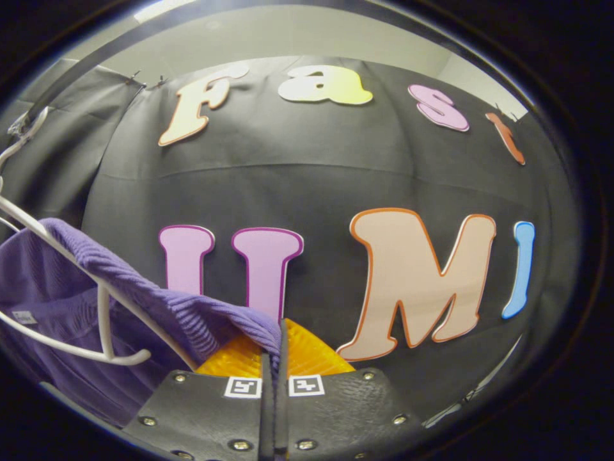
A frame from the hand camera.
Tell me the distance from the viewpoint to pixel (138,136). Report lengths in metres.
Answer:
about 0.414m
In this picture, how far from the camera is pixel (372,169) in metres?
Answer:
about 0.353m
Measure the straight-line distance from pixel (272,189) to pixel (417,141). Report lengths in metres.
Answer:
about 0.348m
